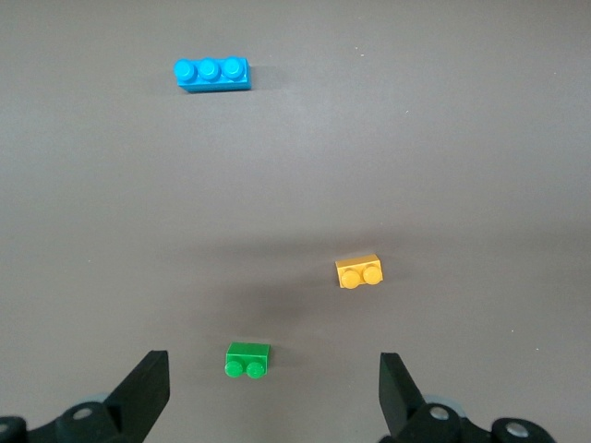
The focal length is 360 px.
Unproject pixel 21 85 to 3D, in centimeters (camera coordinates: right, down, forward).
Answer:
(-39.9, -20.2, 51.2)

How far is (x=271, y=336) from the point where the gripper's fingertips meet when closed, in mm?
427

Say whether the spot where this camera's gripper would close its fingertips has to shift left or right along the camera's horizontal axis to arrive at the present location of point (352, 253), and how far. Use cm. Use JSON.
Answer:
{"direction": "right", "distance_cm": 9.3}

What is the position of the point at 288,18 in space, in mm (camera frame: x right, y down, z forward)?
(-14, -288, 495)

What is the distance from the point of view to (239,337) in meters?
0.575

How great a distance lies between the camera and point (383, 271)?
55.4cm

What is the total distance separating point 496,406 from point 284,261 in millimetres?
431

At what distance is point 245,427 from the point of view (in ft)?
1.978

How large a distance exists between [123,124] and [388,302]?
0.482m

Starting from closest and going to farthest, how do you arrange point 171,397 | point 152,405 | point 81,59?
1. point 152,405
2. point 81,59
3. point 171,397

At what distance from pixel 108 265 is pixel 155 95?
27.0cm

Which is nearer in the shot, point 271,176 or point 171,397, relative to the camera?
point 271,176

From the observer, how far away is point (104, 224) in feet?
1.790

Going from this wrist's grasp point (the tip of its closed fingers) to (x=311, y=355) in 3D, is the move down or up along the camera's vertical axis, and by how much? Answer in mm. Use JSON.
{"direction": "down", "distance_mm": 149}

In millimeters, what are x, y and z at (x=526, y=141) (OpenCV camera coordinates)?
(334, -123, 518)

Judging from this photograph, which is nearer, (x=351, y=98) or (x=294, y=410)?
(x=351, y=98)

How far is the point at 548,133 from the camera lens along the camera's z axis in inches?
20.32

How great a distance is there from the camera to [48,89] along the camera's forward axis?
0.513m

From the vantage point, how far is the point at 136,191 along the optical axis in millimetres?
537

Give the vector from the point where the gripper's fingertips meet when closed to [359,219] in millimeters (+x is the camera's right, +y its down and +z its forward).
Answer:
(103, -72, 376)

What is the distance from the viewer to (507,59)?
1.640 ft

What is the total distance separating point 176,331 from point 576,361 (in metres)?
0.649

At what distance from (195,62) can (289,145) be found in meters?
0.167

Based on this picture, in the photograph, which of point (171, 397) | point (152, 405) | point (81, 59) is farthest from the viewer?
point (171, 397)

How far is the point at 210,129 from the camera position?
20.51 inches

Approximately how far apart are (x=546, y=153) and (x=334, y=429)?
21.63 inches

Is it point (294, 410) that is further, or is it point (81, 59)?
point (294, 410)
